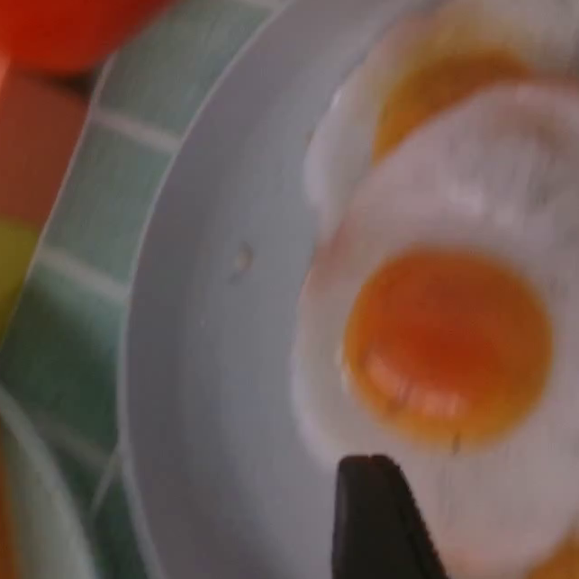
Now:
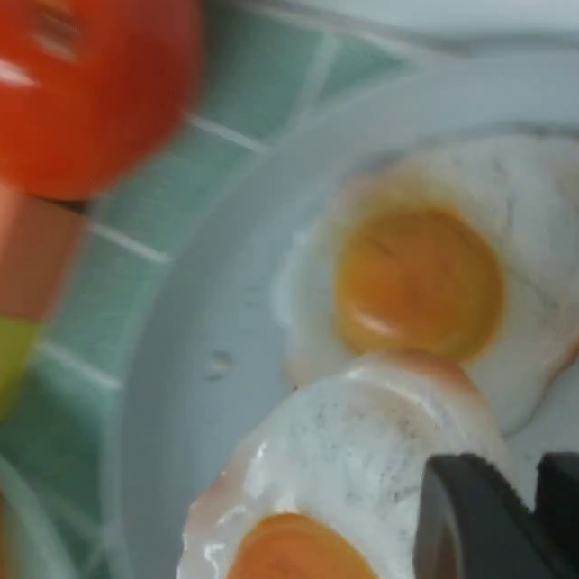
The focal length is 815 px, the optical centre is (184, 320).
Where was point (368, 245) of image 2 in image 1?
[412, 100]
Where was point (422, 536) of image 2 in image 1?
moved
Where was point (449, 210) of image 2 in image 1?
[506, 51]
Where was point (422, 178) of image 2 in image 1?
[472, 19]
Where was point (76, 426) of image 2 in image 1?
[84, 344]
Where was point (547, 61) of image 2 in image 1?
out of view
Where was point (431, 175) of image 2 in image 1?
[483, 13]
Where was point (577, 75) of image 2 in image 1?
out of view
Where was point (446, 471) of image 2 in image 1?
on the gripper
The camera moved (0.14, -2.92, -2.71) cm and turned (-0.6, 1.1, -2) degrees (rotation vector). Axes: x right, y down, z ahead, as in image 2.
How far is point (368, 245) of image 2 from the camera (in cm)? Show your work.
Same point in image 1: (412, 100)
Lens distortion: small
Without the rotation = (412, 100) rotated by (0.6, -1.1, 2) degrees = (403, 100)
Disparity in y = 100 − 245 = -145 px
Pixels from centre = 100 − 320 = -220 px
Depth = (focal length × move down − pixels from centre × move ahead) ÷ disparity = (815 × (-2.92) − (-220) × (-2.71)) ÷ (-145) = (-2379.8 − 596.2) ÷ (-145) = -2976 ÷ (-145) = 20.5 cm
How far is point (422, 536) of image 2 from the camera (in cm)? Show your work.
Same point in image 1: it moved, so can't triangulate
Estimated depth ≈ 11.7 cm
